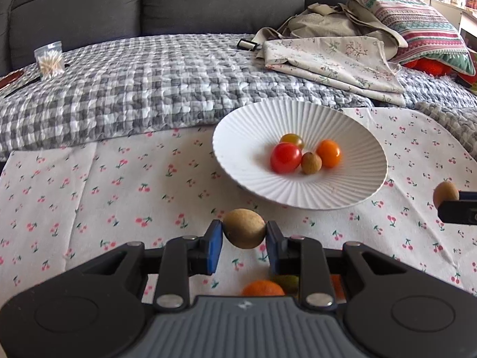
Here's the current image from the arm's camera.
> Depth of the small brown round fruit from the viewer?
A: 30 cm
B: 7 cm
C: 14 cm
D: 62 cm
A
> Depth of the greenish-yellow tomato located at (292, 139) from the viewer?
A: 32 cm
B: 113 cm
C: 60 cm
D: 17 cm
A
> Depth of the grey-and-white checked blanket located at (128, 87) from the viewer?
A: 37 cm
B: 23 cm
A
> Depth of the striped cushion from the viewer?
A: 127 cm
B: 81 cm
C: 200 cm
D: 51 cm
D
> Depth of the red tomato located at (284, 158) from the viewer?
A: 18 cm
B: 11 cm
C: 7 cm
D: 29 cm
D
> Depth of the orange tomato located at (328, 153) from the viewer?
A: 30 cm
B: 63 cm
A
